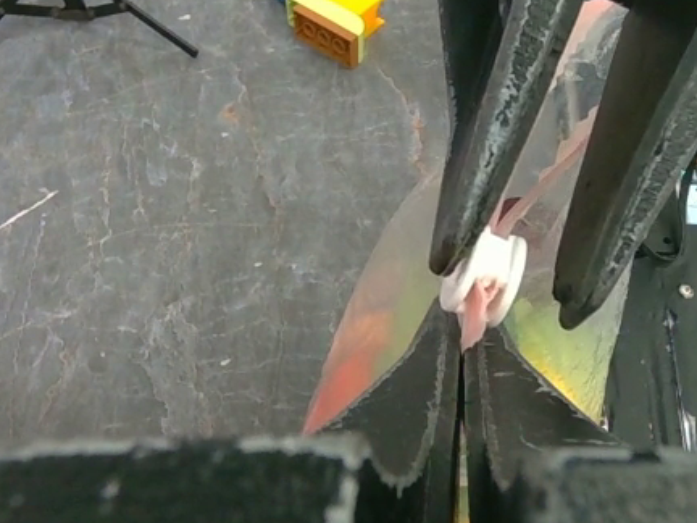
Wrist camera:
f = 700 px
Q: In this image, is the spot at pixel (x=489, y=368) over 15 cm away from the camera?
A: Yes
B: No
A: B: No
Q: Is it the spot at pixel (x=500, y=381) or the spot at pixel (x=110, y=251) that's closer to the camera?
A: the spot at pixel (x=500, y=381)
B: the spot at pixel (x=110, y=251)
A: A: the spot at pixel (x=500, y=381)
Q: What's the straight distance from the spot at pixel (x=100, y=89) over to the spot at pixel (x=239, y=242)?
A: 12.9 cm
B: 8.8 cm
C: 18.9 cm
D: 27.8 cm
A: C: 18.9 cm
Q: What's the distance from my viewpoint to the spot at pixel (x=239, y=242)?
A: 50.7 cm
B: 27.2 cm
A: A: 50.7 cm
